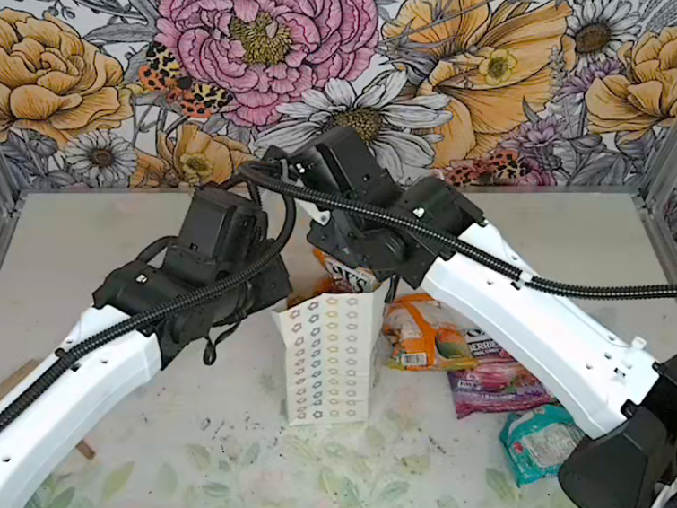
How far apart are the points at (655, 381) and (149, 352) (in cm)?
37.9
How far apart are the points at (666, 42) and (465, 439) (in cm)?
68.0
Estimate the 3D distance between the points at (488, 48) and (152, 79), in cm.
53.1
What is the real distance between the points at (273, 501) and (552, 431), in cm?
37.1
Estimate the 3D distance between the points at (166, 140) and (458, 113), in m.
0.504
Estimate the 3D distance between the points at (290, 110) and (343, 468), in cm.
57.7
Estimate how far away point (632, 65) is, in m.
1.085
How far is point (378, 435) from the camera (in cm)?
93.9
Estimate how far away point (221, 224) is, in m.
0.588
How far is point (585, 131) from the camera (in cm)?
118.0
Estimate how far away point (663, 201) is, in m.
1.262
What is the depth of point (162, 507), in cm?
88.0
